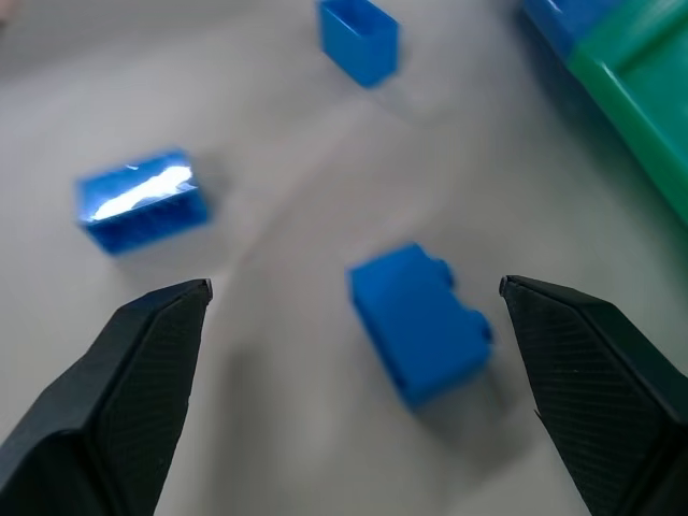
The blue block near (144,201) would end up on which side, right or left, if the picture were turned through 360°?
left
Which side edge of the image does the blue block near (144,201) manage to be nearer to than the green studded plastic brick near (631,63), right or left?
left
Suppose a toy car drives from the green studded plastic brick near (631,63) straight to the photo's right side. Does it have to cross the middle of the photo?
no
